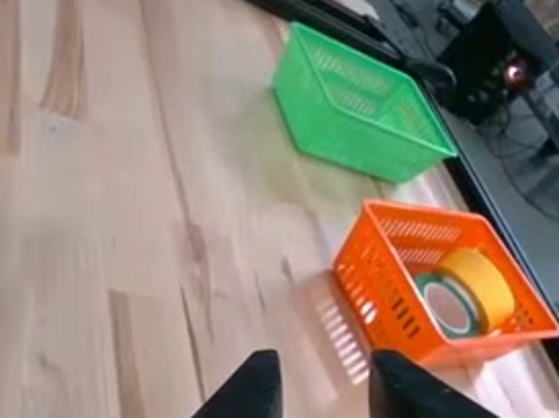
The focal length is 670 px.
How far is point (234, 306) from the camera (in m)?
0.39
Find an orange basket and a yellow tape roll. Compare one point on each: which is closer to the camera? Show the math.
Orange basket: at (396, 318), depth ≈ 41.8 cm
Yellow tape roll: at (465, 265), depth ≈ 48.1 cm
Compare the depths: 41.8 < 48.1
Answer: orange basket
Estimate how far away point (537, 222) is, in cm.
332.1
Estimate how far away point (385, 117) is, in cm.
65.2
